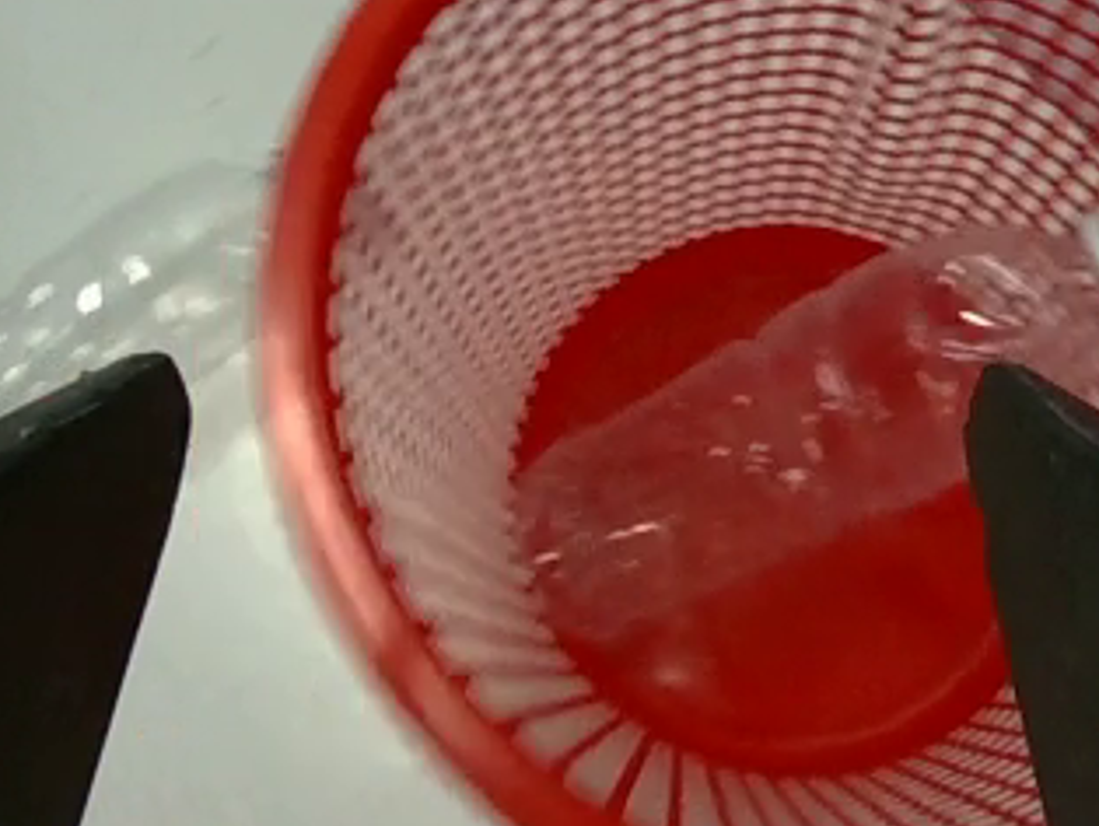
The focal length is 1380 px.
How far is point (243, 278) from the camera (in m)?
0.494
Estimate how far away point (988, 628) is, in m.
0.437
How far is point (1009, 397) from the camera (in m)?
0.135
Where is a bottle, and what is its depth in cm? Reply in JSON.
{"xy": [820, 421], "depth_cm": 39.2}
